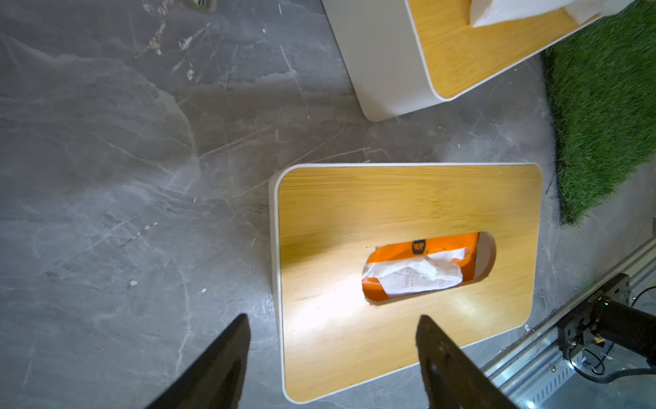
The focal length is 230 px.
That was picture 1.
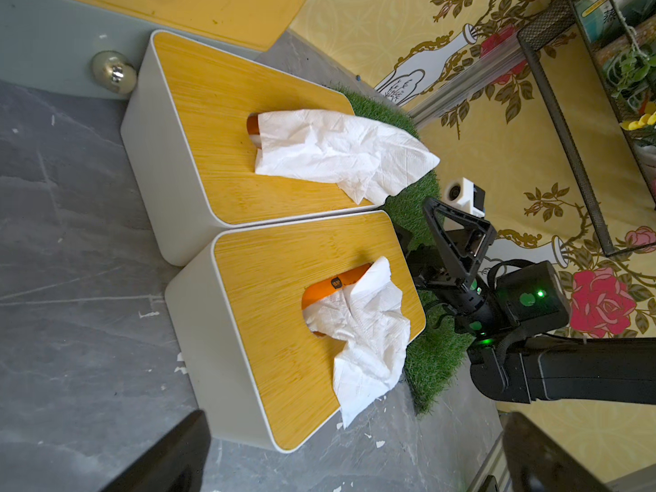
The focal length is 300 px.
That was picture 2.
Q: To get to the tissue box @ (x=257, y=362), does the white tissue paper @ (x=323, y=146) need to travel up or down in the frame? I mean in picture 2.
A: Down
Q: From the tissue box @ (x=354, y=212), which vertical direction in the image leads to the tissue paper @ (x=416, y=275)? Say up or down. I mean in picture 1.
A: Down
